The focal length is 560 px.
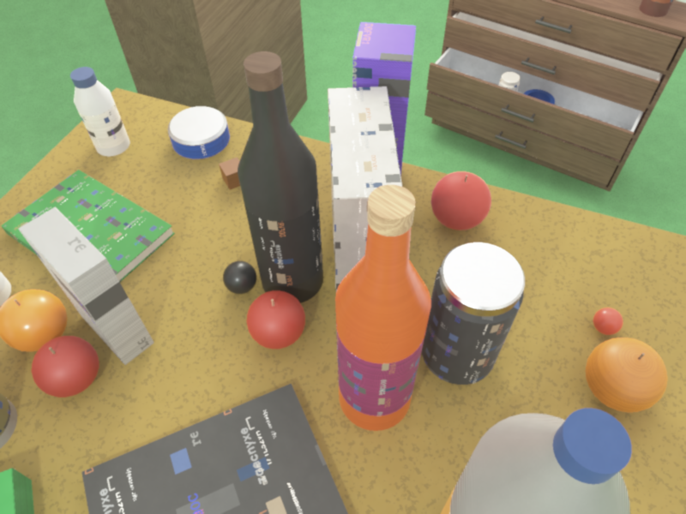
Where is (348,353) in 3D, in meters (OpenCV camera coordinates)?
(0.005, 0.080, 0.466)

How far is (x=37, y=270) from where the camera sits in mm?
702

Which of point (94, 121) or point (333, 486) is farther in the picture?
point (94, 121)

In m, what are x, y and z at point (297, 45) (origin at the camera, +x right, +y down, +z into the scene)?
(-0.169, -0.778, 2.072)

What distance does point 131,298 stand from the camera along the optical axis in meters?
0.68

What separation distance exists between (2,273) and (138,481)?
0.32 meters

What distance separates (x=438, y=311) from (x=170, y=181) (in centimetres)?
45.6

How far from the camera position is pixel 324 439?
1.869 ft

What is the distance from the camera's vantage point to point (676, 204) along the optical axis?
1.96 m

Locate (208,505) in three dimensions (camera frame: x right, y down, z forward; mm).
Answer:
(-124, 229, 520)

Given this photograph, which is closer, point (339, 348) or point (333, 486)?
point (339, 348)

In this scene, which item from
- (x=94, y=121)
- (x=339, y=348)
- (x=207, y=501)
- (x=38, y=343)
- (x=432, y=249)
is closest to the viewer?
(x=339, y=348)

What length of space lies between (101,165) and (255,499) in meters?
0.53

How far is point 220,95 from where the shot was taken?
1.67 m

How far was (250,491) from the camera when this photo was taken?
0.53 metres

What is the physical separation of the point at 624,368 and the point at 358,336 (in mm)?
286

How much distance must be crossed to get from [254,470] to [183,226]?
1.126 ft

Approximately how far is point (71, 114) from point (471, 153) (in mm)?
1603

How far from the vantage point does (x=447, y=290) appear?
0.50 meters

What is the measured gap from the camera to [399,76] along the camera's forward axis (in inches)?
23.90

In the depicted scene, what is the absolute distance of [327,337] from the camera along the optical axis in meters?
0.64

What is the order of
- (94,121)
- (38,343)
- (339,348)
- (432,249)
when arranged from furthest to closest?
(94,121) > (432,249) > (38,343) > (339,348)

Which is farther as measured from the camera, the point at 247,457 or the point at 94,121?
the point at 94,121
